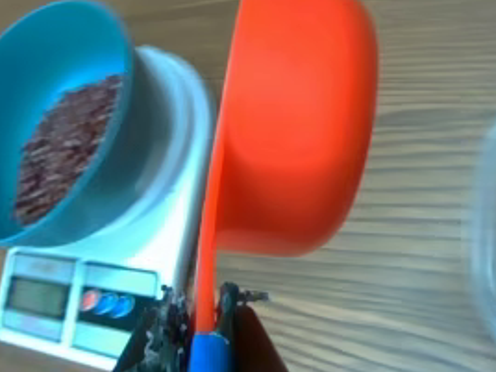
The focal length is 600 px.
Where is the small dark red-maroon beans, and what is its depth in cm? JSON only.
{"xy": [67, 136], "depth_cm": 42.0}
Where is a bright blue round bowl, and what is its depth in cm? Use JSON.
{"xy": [4, 99], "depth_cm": 44.3}
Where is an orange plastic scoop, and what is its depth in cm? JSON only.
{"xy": [289, 106], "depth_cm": 11.6}
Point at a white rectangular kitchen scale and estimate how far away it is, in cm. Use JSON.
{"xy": [49, 302], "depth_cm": 41.2}
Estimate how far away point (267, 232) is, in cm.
12.2
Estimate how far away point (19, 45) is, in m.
0.431
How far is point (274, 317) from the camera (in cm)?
34.2
